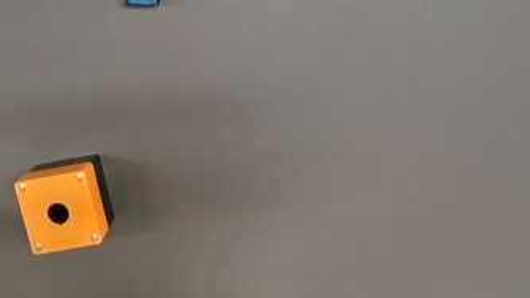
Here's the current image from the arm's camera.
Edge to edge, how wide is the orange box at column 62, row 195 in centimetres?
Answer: 8.4
